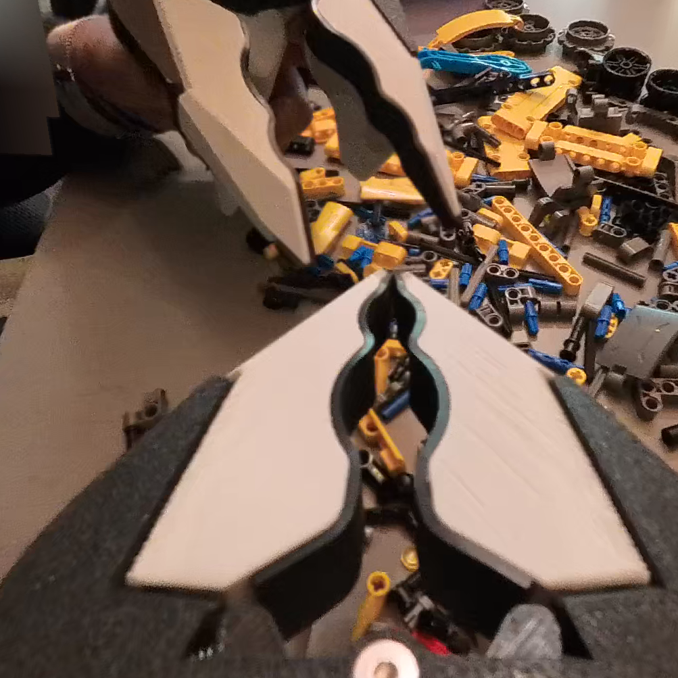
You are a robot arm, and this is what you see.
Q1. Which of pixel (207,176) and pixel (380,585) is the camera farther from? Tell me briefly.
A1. Pixel (207,176) is farther.

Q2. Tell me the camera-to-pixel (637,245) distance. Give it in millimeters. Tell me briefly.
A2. About 248 mm.

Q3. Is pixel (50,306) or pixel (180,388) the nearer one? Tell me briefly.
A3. It's pixel (180,388).

